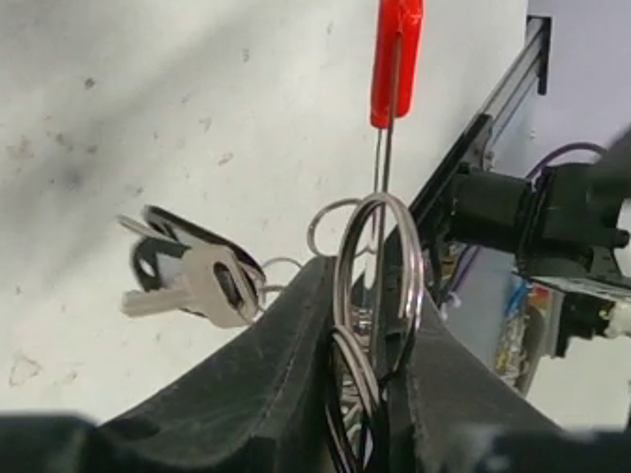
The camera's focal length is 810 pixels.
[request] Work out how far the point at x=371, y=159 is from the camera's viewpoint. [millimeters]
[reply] 500
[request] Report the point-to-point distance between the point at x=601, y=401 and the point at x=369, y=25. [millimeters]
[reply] 2938
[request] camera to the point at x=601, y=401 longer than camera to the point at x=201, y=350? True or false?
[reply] true
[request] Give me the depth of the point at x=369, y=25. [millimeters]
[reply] 452
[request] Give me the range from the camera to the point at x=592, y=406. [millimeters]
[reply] 3064
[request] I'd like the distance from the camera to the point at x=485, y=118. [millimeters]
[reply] 707
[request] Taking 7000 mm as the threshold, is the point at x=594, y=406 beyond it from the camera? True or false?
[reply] false
